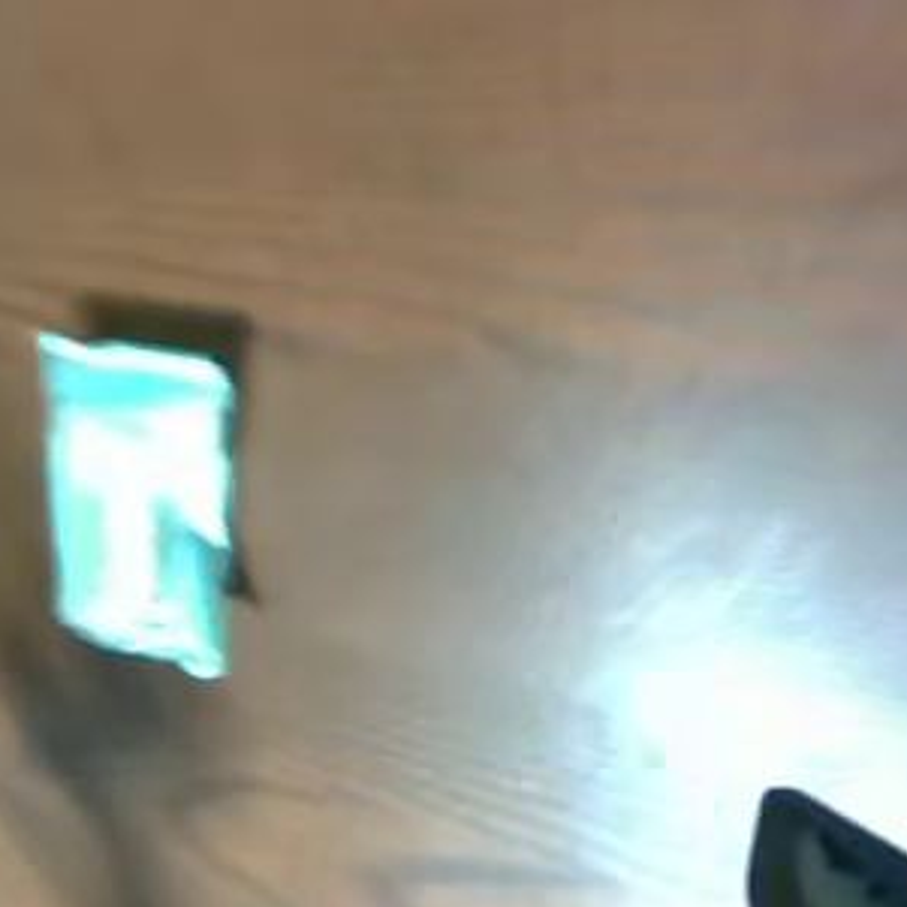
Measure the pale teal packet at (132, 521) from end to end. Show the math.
Physical span ≈ 11.5 cm
Edges: (130, 651), (136, 343)
Apparent span = √((136 - 130)² + (651 - 343)²) = 308 px
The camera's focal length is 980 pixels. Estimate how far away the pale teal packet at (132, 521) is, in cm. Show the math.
Depth = focal length · physical span / apparent span = 980 · 11.5 / 308 = 36.6 cm
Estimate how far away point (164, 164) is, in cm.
33.8
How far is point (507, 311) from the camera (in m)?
0.287
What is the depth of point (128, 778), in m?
0.465
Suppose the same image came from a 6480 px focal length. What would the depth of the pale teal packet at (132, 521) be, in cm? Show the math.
Depth = focal length · physical span / apparent span = 6480 · 11.5 / 308 = 241.9 cm
